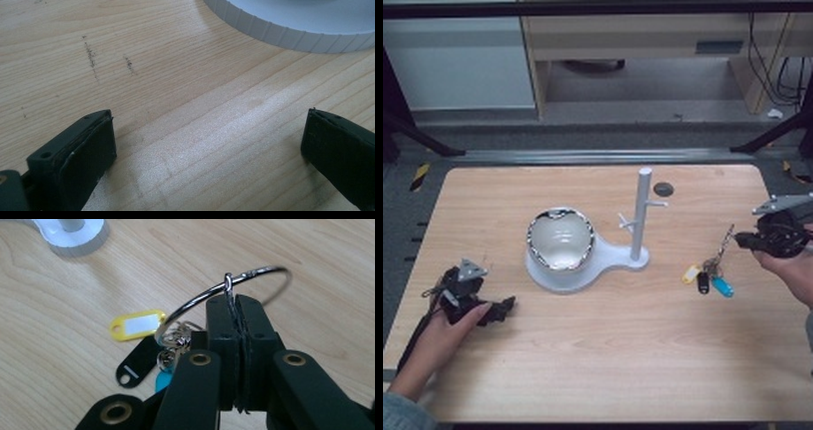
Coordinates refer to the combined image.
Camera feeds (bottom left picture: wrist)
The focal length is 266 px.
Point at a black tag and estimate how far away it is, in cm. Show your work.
Position in the image: (138, 364)
Edge pixels: (120, 385), (156, 343)
Span in pixels = √((156 − 120)² + (385 − 343)²) = 55 px
True span ≈ 4.1 cm
Distance from the camera = focal length × true span / span in pixels = 266 × 4.1 / 55 = 19.8 cm
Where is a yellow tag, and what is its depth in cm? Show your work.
Position in the image: (136, 324)
Edge pixels: (136, 313), (140, 337)
Span in pixels = √((140 − 136)² + (337 − 313)²) = 24 px
True span ≈ 2.1 cm
Distance from the camera = focal length × true span / span in pixels = 266 × 2.1 / 24 = 23.3 cm
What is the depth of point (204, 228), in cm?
27.0
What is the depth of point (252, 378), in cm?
8.0
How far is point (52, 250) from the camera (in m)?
0.244
